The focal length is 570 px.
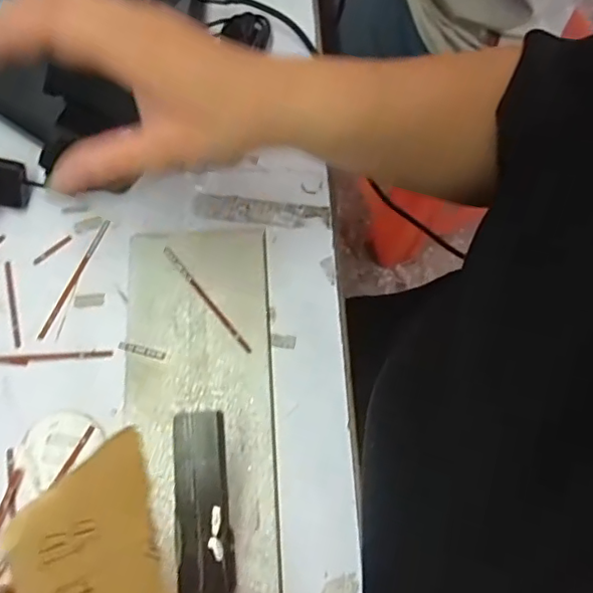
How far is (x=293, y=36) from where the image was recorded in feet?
1.388

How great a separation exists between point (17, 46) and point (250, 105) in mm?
108

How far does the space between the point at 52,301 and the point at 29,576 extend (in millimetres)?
236

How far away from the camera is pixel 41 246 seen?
38.3 cm

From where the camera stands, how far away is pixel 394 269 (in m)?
1.234

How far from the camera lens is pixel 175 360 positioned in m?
0.358

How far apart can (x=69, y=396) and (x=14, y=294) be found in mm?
79

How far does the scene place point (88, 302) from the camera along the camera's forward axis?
377mm

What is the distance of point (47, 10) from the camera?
0.231 meters

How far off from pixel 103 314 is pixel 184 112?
171 mm

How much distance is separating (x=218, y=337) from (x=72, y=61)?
183 mm

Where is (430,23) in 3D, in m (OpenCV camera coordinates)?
(0.163, -0.334, 0.672)

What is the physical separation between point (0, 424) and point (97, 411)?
6.1 centimetres

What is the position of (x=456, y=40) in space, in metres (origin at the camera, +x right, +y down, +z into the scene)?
(0.192, -0.310, 0.667)

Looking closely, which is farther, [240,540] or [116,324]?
[116,324]

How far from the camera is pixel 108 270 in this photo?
383 mm

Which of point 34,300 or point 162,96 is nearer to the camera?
point 162,96

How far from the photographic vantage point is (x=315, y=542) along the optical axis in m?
0.351

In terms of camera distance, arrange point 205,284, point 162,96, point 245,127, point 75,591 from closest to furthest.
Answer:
1. point 75,591
2. point 162,96
3. point 245,127
4. point 205,284

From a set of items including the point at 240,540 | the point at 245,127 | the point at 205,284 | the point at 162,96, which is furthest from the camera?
the point at 205,284

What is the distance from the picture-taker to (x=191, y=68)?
25.0 centimetres

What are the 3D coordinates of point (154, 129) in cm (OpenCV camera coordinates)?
(-6.8, -8.0, 26.2)

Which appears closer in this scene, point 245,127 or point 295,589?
point 245,127
